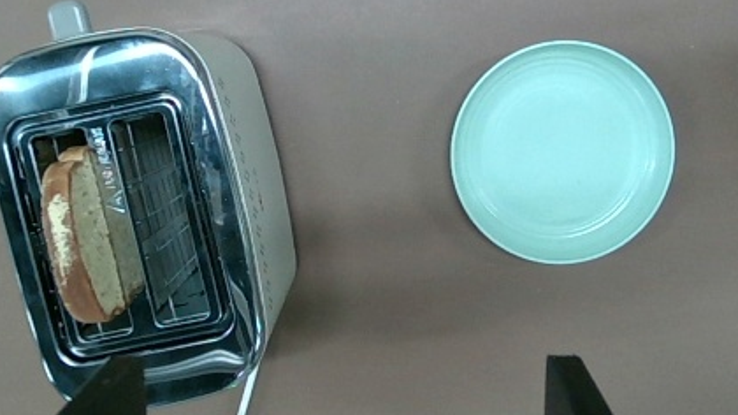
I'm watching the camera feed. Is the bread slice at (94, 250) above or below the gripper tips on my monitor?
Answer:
Above
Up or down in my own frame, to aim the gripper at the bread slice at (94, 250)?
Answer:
Down
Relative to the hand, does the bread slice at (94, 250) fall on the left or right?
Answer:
Left
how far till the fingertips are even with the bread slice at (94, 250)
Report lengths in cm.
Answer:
23.8 cm
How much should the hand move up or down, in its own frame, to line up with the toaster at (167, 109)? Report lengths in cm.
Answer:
Up: 4.1 cm
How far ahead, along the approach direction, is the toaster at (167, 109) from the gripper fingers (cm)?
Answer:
27.0 cm
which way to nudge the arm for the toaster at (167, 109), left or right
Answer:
Left
